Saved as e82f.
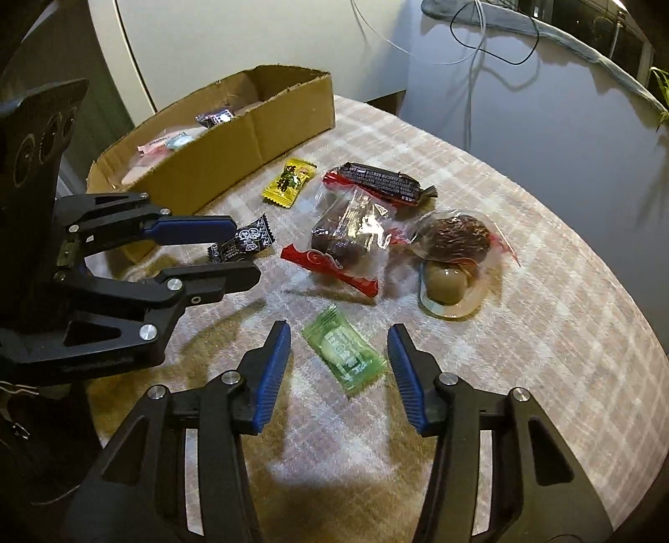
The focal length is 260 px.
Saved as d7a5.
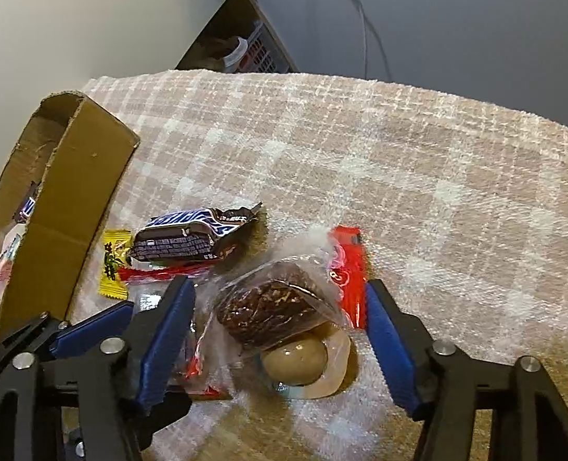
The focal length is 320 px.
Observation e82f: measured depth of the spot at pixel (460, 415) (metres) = 0.058
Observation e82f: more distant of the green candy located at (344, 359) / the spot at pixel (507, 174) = spot at pixel (507, 174)
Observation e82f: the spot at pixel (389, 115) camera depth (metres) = 0.264
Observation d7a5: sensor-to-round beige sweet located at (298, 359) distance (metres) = 0.124
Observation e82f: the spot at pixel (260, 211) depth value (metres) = 0.195
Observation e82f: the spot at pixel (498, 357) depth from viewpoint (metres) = 0.121
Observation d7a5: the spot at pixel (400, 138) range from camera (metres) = 0.148
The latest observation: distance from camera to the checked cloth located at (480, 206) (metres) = 0.123
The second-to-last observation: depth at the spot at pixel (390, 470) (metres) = 0.097
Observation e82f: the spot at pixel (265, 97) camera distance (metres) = 0.311
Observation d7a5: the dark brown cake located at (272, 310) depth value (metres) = 0.117
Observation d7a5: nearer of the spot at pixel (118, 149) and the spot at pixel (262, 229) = spot at pixel (262, 229)
